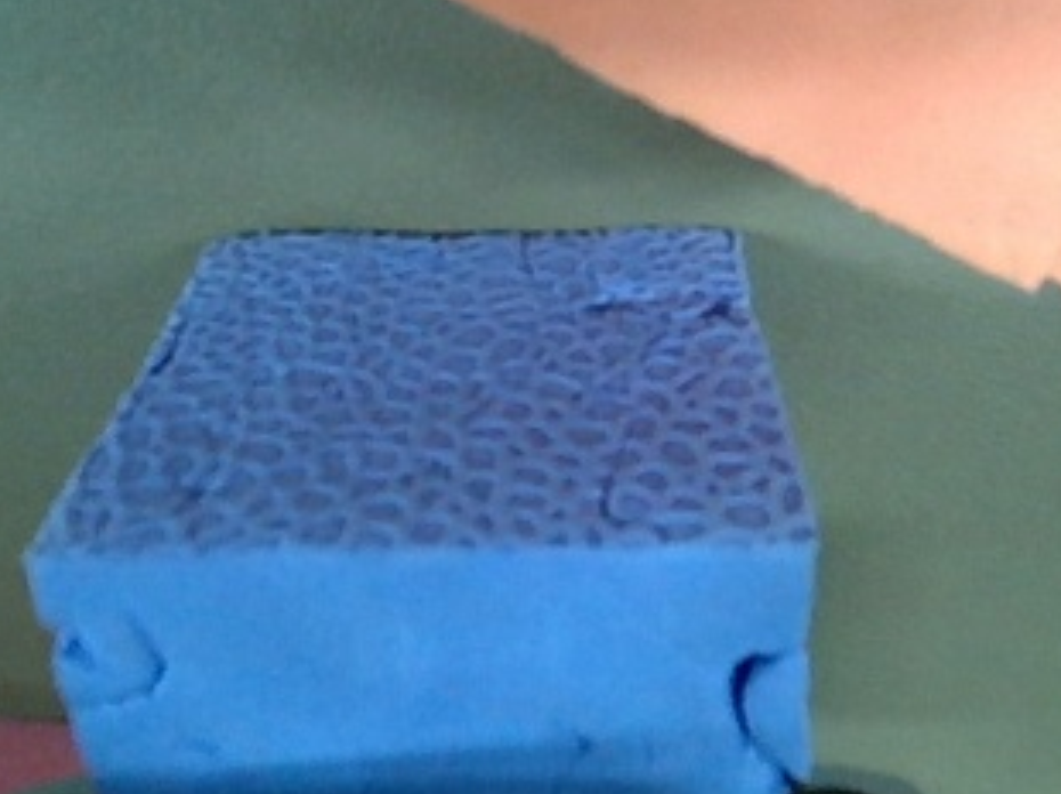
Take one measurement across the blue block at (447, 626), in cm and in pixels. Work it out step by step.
Real span: about 5.8 cm
Opposite edges: (53, 626), (806, 626)
Span in pixels = 806 - 53 = 753 px
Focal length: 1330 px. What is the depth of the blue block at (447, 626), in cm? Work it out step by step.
Depth = focal length * real span / span in pixels = 1330 * 5.8 / 753 = 10.2 cm
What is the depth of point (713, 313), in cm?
13.1
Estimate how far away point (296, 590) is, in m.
0.099
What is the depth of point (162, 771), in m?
0.106
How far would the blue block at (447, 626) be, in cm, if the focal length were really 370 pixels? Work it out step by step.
Depth = focal length * real span / span in pixels = 370 * 5.8 / 753 = 2.8 cm
